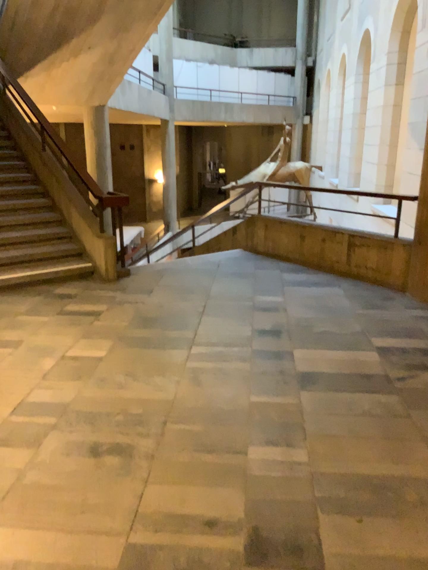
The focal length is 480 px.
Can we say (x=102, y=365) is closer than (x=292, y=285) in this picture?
Yes

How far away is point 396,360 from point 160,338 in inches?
68.8

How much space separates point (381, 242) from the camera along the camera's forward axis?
197 inches

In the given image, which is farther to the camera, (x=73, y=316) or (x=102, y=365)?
(x=73, y=316)

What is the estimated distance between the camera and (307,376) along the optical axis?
313 centimetres

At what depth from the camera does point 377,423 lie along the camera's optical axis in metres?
2.64

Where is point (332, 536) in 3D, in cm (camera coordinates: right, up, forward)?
(47, -102, 188)

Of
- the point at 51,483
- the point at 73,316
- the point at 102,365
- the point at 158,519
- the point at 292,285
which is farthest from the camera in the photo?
the point at 292,285

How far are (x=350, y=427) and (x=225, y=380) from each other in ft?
2.74

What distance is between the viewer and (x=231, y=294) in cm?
468

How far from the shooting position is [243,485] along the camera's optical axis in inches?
84.4

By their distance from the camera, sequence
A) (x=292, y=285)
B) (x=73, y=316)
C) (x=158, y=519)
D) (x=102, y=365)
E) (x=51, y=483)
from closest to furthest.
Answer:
1. (x=158, y=519)
2. (x=51, y=483)
3. (x=102, y=365)
4. (x=73, y=316)
5. (x=292, y=285)

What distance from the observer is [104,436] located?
2.51 meters

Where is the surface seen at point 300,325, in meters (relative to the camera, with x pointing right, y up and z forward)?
(0.73, -0.39, 3.97)

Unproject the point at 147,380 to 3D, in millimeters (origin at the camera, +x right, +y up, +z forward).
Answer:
(-425, -658, 3078)

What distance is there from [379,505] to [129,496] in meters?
1.08

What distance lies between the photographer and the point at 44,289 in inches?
189

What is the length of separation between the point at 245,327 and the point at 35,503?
222cm

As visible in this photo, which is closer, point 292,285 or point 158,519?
point 158,519

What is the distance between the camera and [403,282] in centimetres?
481

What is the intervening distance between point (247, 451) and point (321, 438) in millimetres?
410

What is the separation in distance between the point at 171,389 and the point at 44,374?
2.94 ft

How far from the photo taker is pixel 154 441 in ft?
8.11
